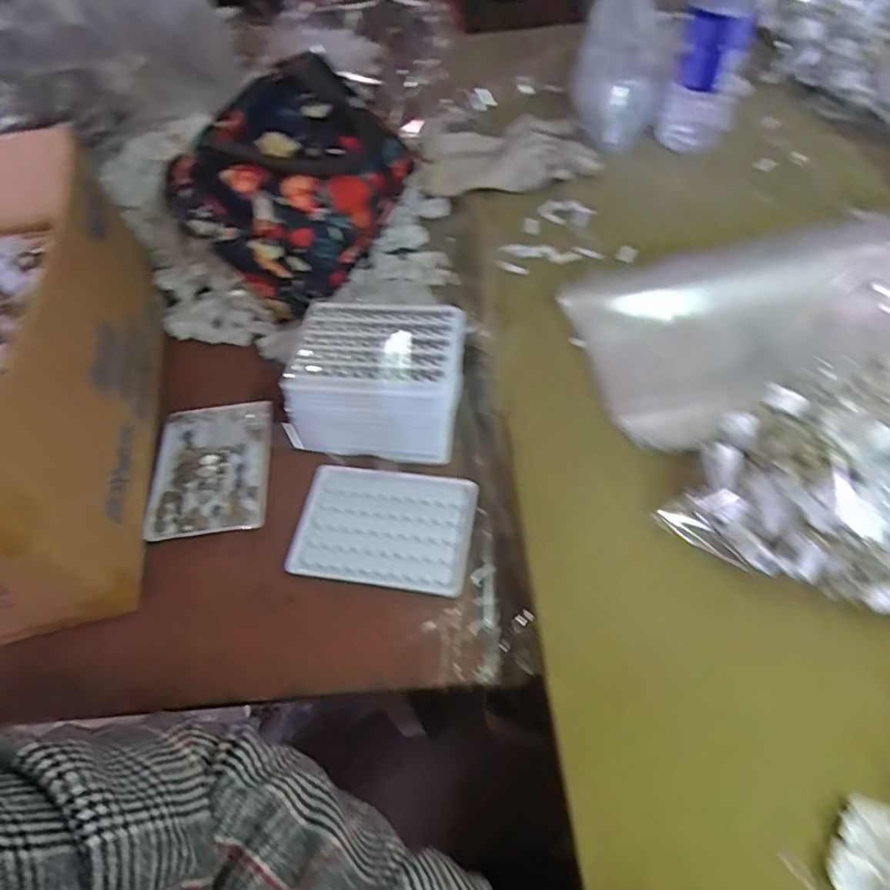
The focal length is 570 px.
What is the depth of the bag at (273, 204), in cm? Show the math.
Opposite edges: (218, 257), (370, 107)
True size ≈ 20.9 cm
Apparent size = √((370 − 218)² + (257 − 107)²) = 214 px
Distance from the camera = focal length × true size ÷ apparent size = 570 × 20.9 ÷ 214 = 55.7 cm
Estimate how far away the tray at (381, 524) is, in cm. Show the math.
Opposite edges: (299, 518), (471, 545)
True size ≈ 13.5 cm
Apparent size = √((471 − 299)² + (545 − 518)²) = 174 px
Distance from the camera = focal length × true size ÷ apparent size = 570 × 13.5 ÷ 174 = 44.2 cm
